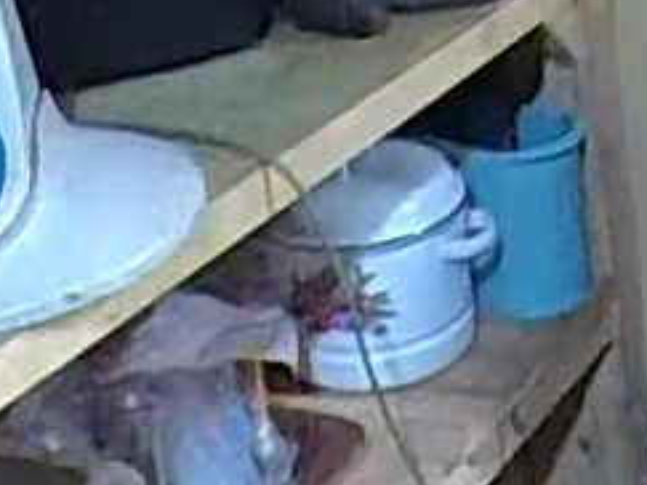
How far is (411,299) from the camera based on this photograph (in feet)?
4.467

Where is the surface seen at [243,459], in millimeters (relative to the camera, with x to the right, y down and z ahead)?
(-60, 163, 1206)

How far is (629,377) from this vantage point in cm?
159.8

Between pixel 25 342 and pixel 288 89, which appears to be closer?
pixel 25 342

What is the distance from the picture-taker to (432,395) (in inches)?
53.58

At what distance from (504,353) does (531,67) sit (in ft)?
0.834

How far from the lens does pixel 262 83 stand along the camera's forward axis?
3.681 feet

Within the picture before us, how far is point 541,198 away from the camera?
56.62 inches

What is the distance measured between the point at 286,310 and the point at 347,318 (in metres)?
0.062

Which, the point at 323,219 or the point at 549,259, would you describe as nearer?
the point at 323,219

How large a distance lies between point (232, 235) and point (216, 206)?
0.113ft

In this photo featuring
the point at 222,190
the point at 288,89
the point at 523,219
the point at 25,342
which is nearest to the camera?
the point at 25,342

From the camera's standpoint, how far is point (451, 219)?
1362 mm

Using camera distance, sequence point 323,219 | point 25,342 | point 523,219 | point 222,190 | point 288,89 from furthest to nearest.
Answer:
1. point 523,219
2. point 323,219
3. point 288,89
4. point 222,190
5. point 25,342

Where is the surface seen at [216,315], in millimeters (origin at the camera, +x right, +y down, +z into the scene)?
(-82, 57, 1243)

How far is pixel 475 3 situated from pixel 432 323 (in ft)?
0.914

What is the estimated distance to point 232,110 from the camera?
1.086 metres

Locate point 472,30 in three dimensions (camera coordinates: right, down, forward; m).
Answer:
(0.117, -0.166, 1.248)

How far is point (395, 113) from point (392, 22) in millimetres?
128

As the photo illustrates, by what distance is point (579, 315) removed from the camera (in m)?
1.480

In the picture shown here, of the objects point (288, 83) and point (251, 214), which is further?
point (288, 83)

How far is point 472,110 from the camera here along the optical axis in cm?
137.3

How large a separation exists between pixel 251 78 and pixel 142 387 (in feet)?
0.793
